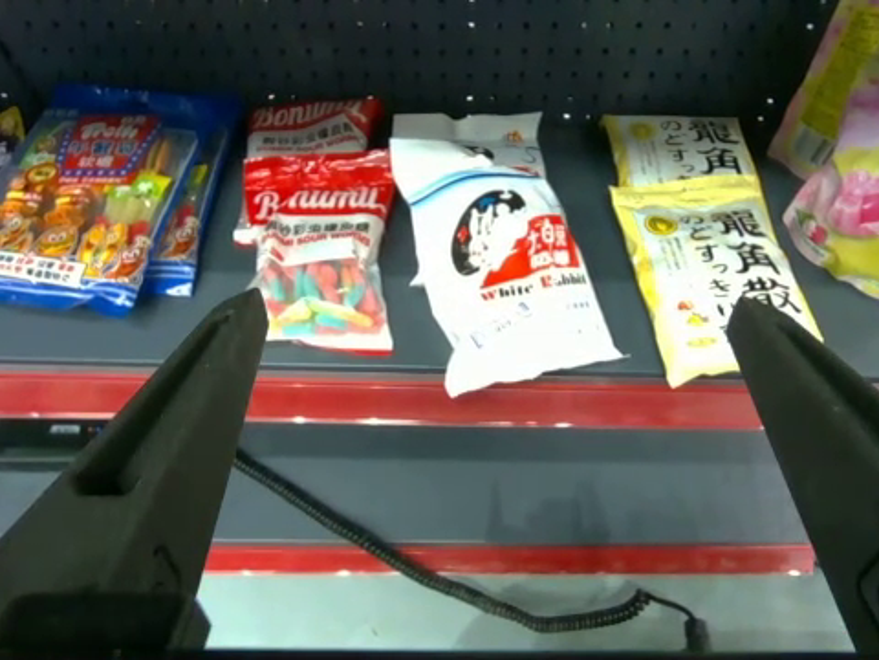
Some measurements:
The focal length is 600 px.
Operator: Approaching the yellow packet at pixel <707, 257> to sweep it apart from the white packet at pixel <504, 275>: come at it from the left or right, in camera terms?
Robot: left
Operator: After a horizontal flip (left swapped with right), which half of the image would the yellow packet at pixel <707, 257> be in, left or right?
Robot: left
